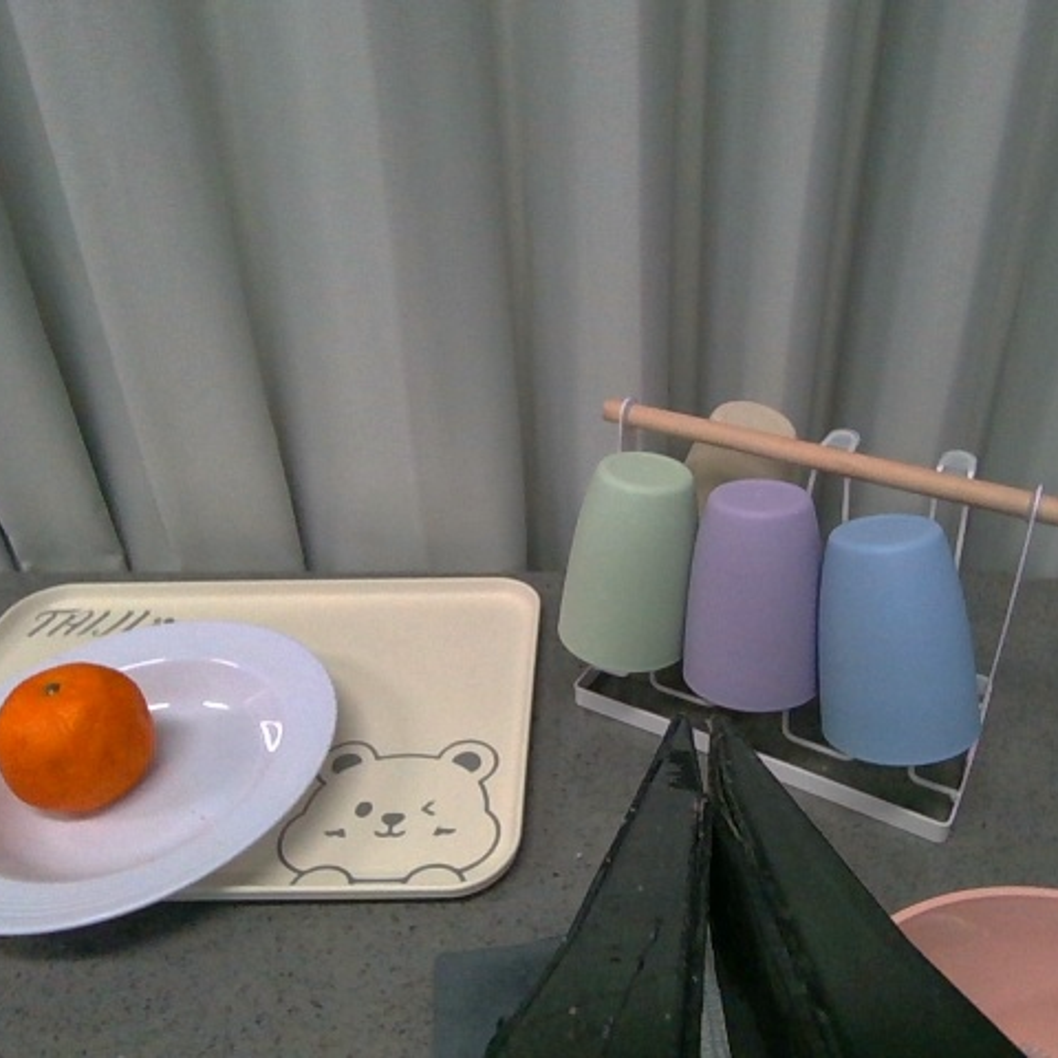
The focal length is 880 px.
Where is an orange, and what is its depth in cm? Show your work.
Position in the image: (71, 732)
Edges: (71, 664), (71, 812)
Apparent size = 812 - 664 = 148 px
Real size: about 7.6 cm
Depth = focal length * real size / apparent size = 880 * 7.6 / 148 = 45.2 cm
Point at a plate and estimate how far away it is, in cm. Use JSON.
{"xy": [239, 695], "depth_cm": 54.1}
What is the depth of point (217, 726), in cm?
52.8
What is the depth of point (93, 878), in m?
0.43
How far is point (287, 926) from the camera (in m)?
0.41
